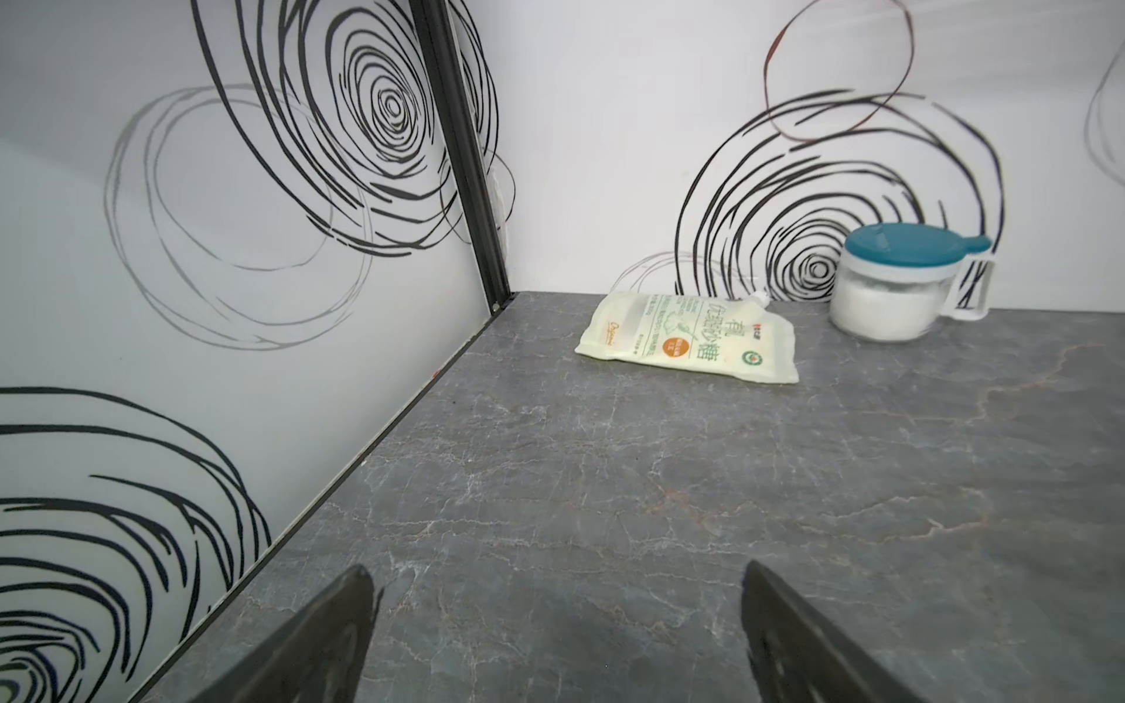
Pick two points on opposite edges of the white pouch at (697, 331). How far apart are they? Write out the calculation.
Real span ≈ 20.4 cm
Edge pixels: (592, 316), (794, 346)
Apparent span = √((794 − 592)² + (346 − 316)²) = 204 px
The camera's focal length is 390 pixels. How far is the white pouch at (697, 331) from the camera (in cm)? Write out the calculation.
Depth = focal length × real span ÷ apparent span = 390 × 20.4 ÷ 204 = 39.0 cm
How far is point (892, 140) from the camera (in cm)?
39.3
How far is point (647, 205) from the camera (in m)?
0.51
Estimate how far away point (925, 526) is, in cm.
23.3
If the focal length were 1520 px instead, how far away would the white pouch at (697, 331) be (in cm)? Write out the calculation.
Depth = focal length × real span ÷ apparent span = 1520 × 20.4 ÷ 204 = 152.0 cm
